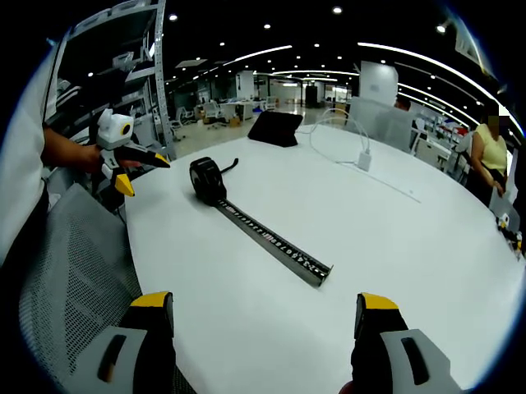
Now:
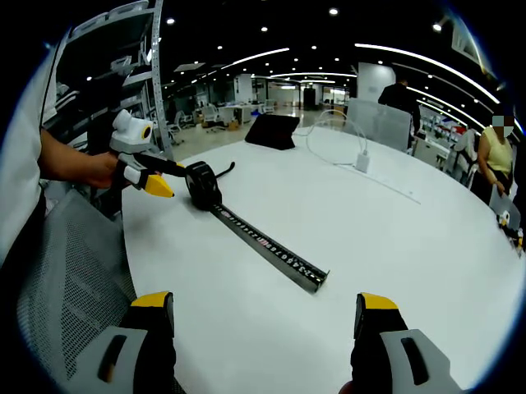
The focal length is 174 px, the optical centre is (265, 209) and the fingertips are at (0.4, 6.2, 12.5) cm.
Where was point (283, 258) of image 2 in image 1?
[288, 253]
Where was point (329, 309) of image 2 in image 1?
[331, 304]
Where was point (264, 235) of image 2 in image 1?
[269, 231]
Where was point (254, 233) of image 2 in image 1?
[259, 228]
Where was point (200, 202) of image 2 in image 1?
[204, 197]
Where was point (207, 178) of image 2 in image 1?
[212, 173]
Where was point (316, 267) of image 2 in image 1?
[320, 262]
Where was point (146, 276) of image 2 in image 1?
[150, 270]
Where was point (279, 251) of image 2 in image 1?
[284, 246]
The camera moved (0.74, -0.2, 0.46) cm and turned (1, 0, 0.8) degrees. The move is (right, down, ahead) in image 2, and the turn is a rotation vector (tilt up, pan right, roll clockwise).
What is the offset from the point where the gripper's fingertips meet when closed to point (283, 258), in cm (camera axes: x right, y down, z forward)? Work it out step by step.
Match in image 1: (288, 253)
Lens distortion: small
With the camera's turn undone = (288, 253) rotated by (-1, 0, -0.8) degrees = (289, 256)
Shift in x = 289 - 283 = 6 px, too small to triangulate
Depth ≈ 22.0 cm
Right of the camera ≈ 2.5 cm
Down from the camera ≈ 6.5 cm
Offset = (right, down, depth) - fingertips = (2.5, 6.5, 22.0) - (0.4, 6.2, 12.5) = (2.1, 0.3, 9.5) cm
Is that point where the fingertips would close? no
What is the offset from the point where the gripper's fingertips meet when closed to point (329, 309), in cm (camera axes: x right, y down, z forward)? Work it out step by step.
Match in image 1: (331, 304)
Lens distortion: too large to triangulate
Depth ≈ 16.9 cm
Right of the camera ≈ 7.5 cm
Down from the camera ≈ 11.6 cm
Offset = (right, down, depth) - fingertips = (7.5, 11.6, 16.9) - (0.4, 6.2, 12.5) = (7.1, 5.4, 4.4) cm
Is that point where the fingertips would close? no
